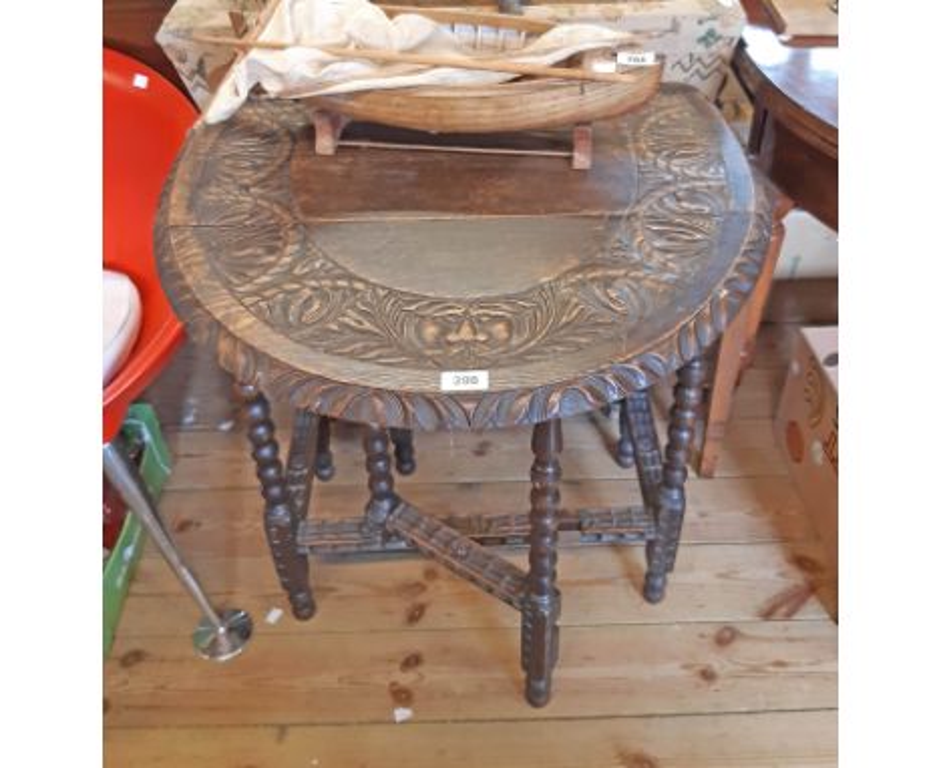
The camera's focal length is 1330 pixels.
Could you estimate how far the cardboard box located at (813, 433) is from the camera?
75.8 in
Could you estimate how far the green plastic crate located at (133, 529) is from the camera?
74.9 in
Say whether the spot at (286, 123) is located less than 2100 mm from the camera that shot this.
yes
